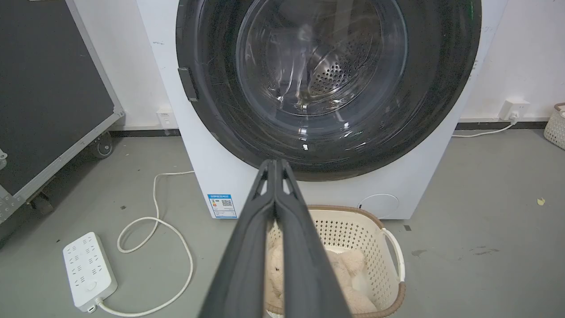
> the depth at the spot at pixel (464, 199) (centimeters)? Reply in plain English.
The depth of the spot at pixel (464, 199) is 73.9 centimeters.
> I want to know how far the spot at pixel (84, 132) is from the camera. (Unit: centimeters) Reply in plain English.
Seen from the camera, the spot at pixel (84, 132) lies at a depth of 89.0 centimeters.
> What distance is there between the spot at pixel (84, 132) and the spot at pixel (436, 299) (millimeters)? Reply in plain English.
The Euclidean distance from the spot at pixel (84, 132) to the spot at pixel (436, 299) measures 1353 millimeters.
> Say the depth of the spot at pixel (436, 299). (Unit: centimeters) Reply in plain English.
The spot at pixel (436, 299) sits 51.5 centimeters from the camera.
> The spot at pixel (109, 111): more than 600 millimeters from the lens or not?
Yes.
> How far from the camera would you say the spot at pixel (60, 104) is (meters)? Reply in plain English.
Along the camera's viewing axis, the spot at pixel (60, 104) is 0.786 meters out.
